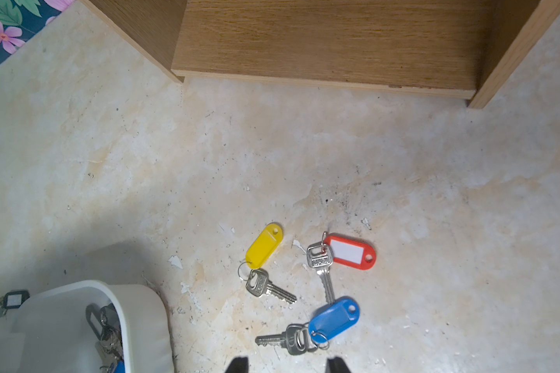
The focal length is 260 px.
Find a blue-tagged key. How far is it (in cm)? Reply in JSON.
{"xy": [339, 317], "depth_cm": 23.1}
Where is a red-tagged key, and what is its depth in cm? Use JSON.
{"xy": [355, 253], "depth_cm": 23.3}
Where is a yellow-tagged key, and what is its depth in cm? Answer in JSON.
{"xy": [269, 239], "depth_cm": 25.9}
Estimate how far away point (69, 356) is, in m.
0.300
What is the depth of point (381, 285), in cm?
22.6
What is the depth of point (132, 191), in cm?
32.6
